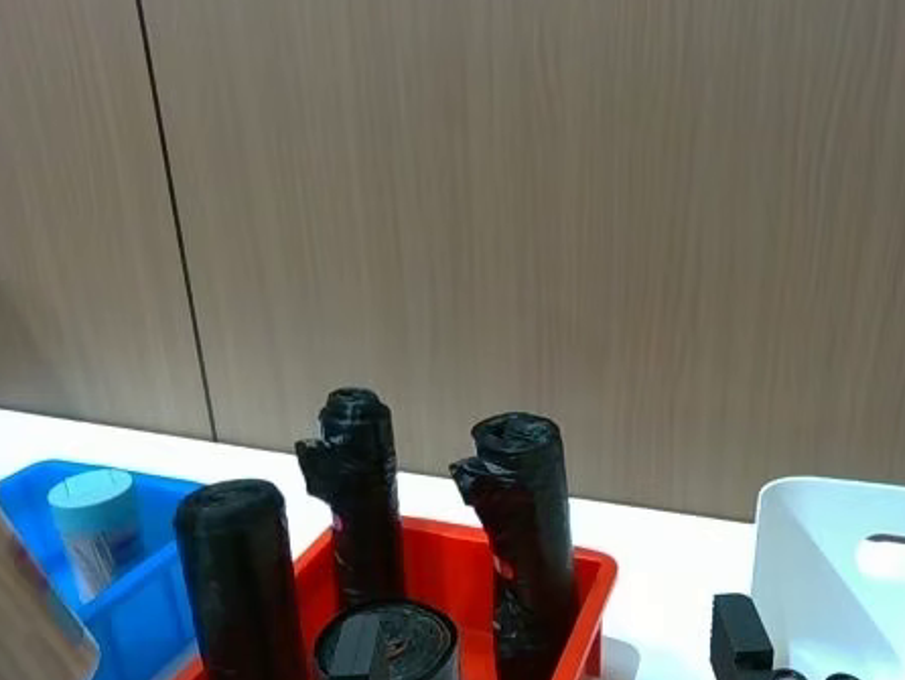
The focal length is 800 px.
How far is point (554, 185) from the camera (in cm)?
57.0
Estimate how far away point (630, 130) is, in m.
0.539
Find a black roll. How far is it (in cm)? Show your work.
Position in the image: (234, 538)
Edge pixels: (200, 652), (300, 637)
Apparent size = √((300 - 200)² + (652 - 637)²) = 101 px
Real size ≈ 4.2 cm
Distance = focal length · real size / apparent size = 800 · 4.2 / 101 = 33.3 cm
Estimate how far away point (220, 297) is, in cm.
69.4
